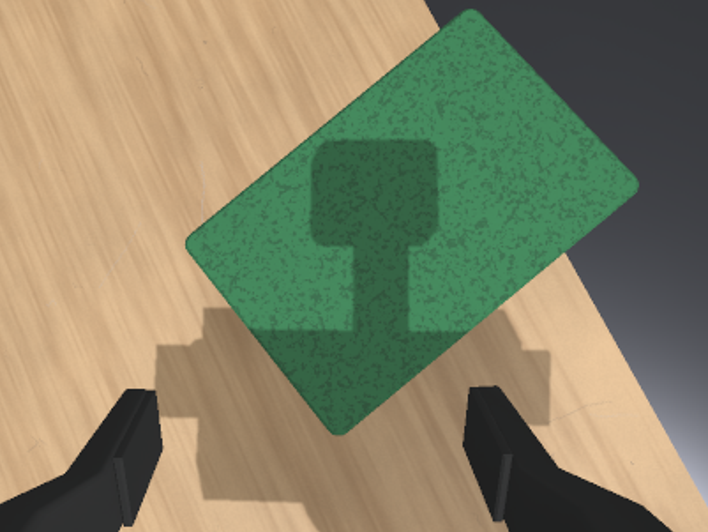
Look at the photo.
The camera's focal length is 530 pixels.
Input: Is the spot at (219,7) in excess of 32 cm from the lens?
Output: No.
Input: What's the camera's distance to the sponge at (408,220)? [centimeters] Tell me briefly.
Output: Approximately 14.9 cm.
Input: How far does the spot at (472,486) lie from the point of view of this shot? [centimeters] Tell me briefly.
Output: It's about 17.3 cm away.
Input: What's the distance to the spot at (700,288) from the camera position? [centimeters] Tell me briefly.
Output: Roughly 18.1 cm.
Input: the depth at the spot at (590,352)? [centimeters] Tell me briefly.
Output: It's 17.7 cm away.
Input: What's the distance to the spot at (602,174) from the camera position? [centimeters] Tell me briefly.
Output: It's roughly 15.0 cm from the lens.
Input: Checking: how far is the spot at (82,43) from my camera right now? [centimeters] Tell me briefly.
Output: 18.9 cm.
